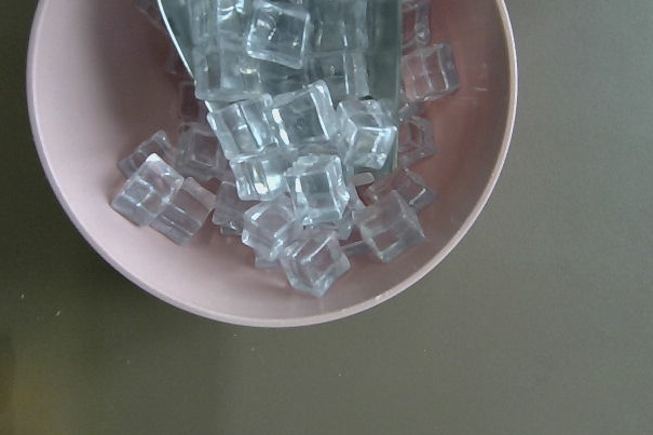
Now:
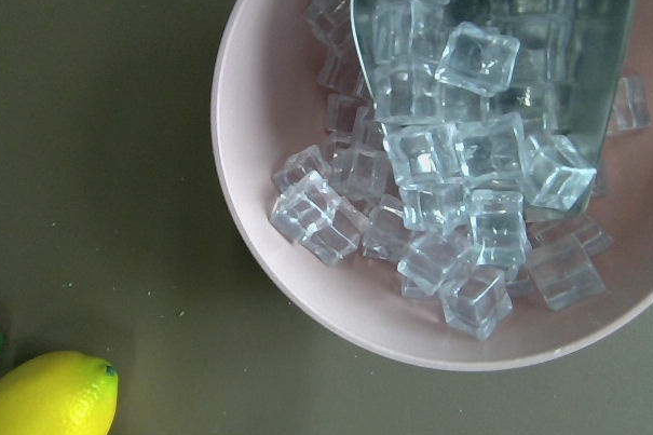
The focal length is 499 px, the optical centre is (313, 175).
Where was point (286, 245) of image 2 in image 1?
[130, 228]
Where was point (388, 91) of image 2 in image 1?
[205, 69]
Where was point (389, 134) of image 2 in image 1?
[214, 111]
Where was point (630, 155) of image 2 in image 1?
[449, 116]
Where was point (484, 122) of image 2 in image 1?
[297, 92]
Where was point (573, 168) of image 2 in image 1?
[378, 128]
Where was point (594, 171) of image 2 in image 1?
[394, 129]
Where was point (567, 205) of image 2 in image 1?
[380, 163]
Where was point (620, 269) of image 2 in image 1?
[438, 218]
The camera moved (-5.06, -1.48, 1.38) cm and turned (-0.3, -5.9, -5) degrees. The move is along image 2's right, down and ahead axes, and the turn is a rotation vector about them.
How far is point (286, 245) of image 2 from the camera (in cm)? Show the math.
Same point in image 1: (130, 228)
Lens distortion: small
With the camera's turn undone = (130, 228) rotated by (0.3, 5.9, 5) degrees = (183, 210)
Shift in x = 183 - 286 = -103 px
Pixels from centre = 183 - 313 = -130 px
Depth = (focal length * move right - pixels from centre * move ahead) / shift = (499 * (-5.06) - (-130) * 1.38) / (-103) = (-2524.94 - (-179.4)) / (-103) = -2345.54 / (-103) = 22.8 cm
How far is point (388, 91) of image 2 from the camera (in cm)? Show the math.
Same point in image 1: (205, 69)
Lens distortion: small
With the camera's turn undone = (205, 69) rotated by (0.3, 5.9, 5) degrees = (267, 61)
Shift in x = 267 - 388 = -121 px
Pixels from centre = 267 - 313 = -46 px
Depth = (focal length * move right - pixels from centre * move ahead) / shift = (499 * (-5.06) - (-46) * 1.38) / (-121) = (-2524.94 - (-63.48)) / (-121) = -2461.46 / (-121) = 20.3 cm
